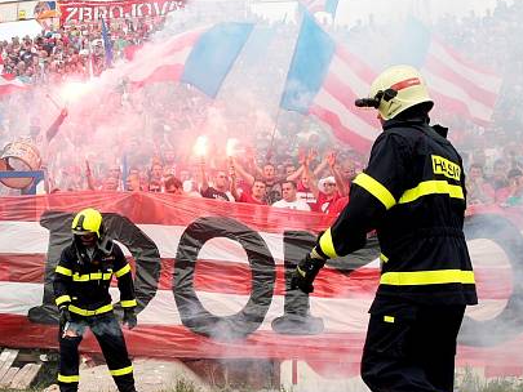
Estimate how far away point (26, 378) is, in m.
7.188
